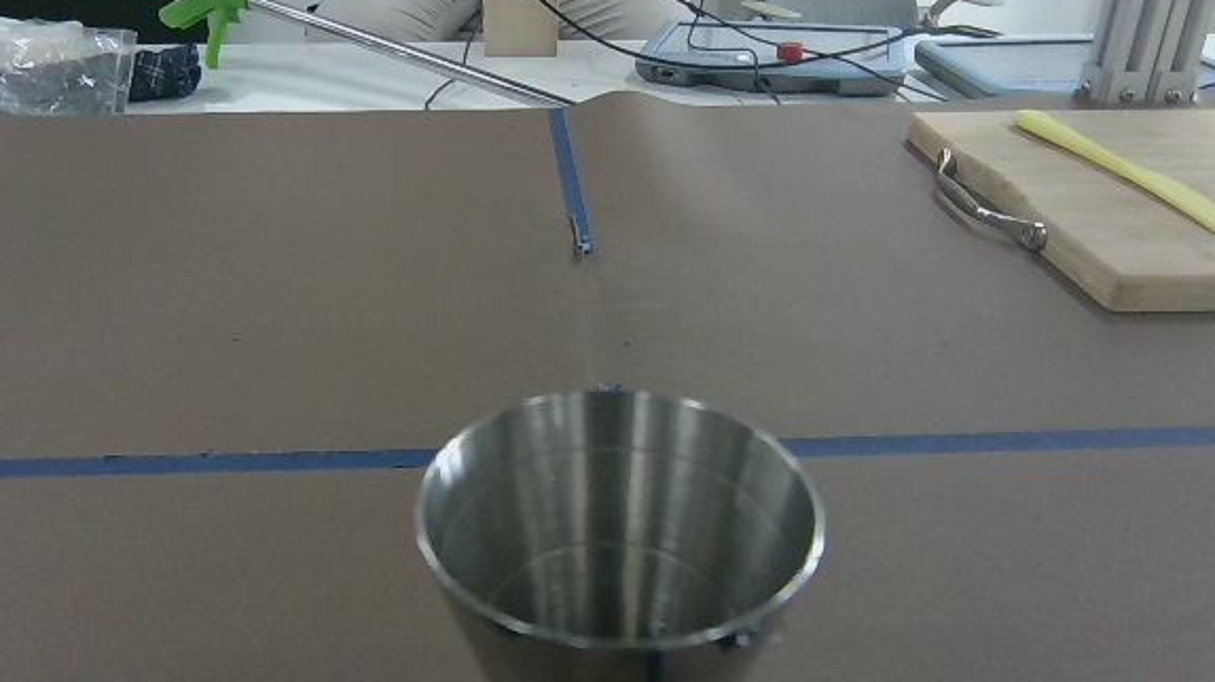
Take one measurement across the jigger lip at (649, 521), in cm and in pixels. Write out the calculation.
True size ~ 4.8 cm
Opposite edges: (415, 521), (824, 521)
Size in pixels = 824 - 415 = 409 px
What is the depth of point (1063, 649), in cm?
24.6
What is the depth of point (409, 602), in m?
0.26
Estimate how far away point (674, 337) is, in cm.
38.9
